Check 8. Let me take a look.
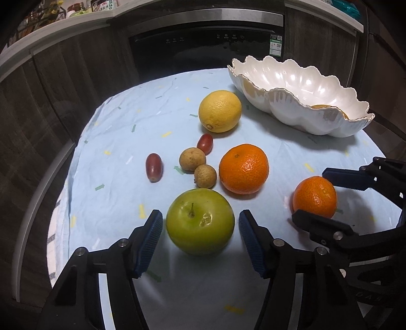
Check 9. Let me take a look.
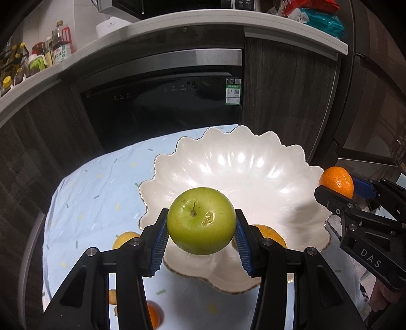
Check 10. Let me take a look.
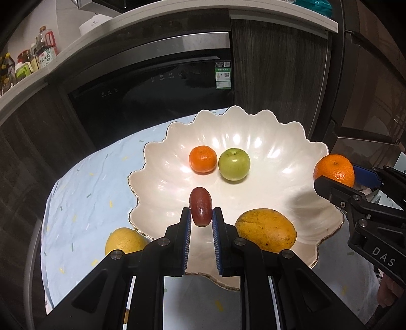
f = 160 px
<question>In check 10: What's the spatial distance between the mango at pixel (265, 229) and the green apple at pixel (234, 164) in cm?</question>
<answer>9.8 cm.</answer>
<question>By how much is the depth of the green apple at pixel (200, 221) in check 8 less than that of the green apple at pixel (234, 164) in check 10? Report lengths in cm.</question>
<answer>12.1 cm.</answer>
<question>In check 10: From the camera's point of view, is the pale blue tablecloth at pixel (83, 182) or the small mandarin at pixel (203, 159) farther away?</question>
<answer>The pale blue tablecloth.</answer>
